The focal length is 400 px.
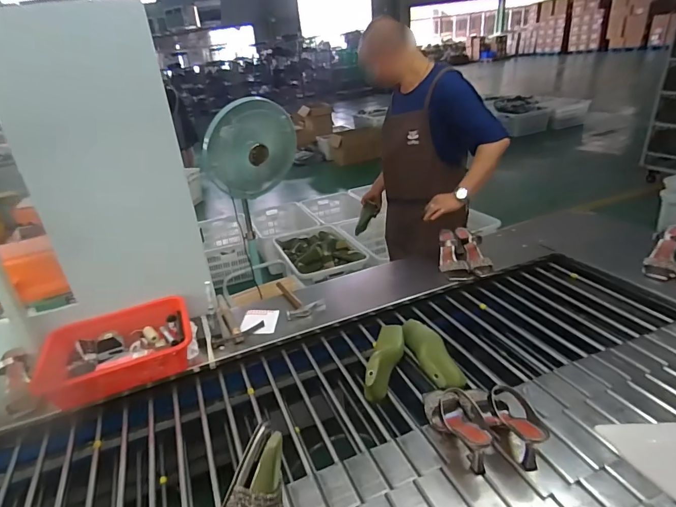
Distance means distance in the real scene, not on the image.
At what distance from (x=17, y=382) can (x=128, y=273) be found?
1.449 ft

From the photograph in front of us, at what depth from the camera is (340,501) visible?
2.590 ft

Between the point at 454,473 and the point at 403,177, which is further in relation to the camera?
the point at 403,177

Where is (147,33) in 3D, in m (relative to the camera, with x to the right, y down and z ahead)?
(-0.494, -0.568, 0.983)

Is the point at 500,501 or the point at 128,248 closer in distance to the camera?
the point at 500,501

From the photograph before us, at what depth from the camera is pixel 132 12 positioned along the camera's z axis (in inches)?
37.08

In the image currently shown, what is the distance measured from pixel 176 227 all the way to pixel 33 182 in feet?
1.357

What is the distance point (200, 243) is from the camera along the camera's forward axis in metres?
1.266

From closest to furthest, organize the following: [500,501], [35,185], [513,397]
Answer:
[500,501], [513,397], [35,185]

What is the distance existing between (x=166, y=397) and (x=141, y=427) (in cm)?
9.6

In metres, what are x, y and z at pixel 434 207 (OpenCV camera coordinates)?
(0.367, -0.179, 1.599)

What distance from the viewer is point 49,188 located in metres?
1.086

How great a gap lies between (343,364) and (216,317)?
45.5 cm

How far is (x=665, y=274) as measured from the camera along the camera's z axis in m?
1.381

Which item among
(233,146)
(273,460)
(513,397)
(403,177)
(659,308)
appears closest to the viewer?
(273,460)

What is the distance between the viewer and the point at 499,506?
77.6 centimetres

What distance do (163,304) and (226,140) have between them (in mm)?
1150

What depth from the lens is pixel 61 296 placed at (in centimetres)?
116.2

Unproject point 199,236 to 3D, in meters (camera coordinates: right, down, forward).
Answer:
(-0.453, -0.055, 1.254)

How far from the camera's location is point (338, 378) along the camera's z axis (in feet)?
4.435

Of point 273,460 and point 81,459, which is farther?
point 81,459

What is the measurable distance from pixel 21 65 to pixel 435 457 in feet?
4.470

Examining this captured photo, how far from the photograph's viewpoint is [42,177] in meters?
1.068
